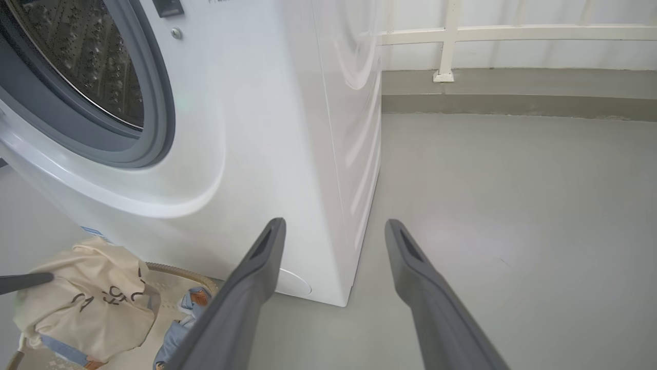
Between the point at (154, 26) and the point at (374, 71), the one that lies farther from the camera is the point at (374, 71).
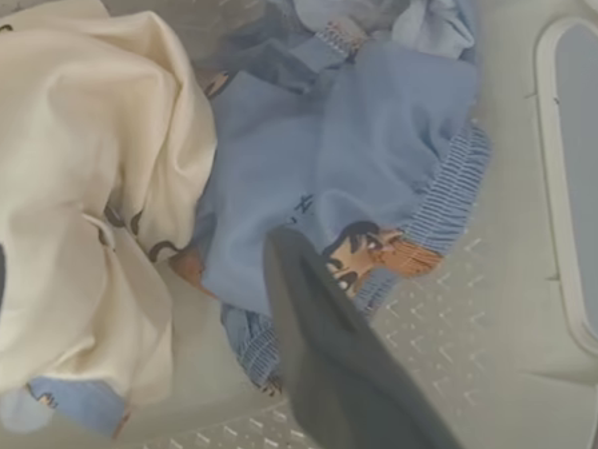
Between the point at (349, 179) and the point at (164, 247), the one that lies farther from the camera is the point at (164, 247).
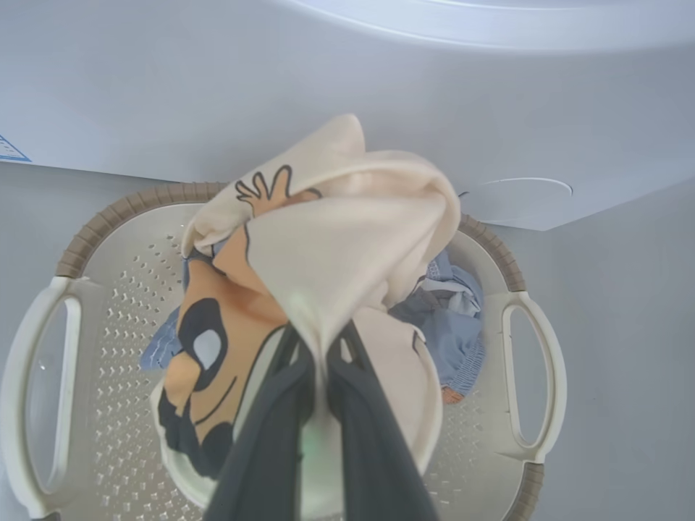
Between the point at (495, 323) and the point at (188, 194), the one that lies farther from the camera is the point at (495, 323).
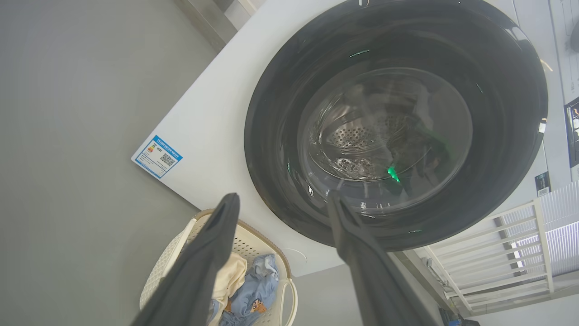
Between the point at (112, 270) and the point at (285, 103), the one that lies farther from the camera is the point at (112, 270).
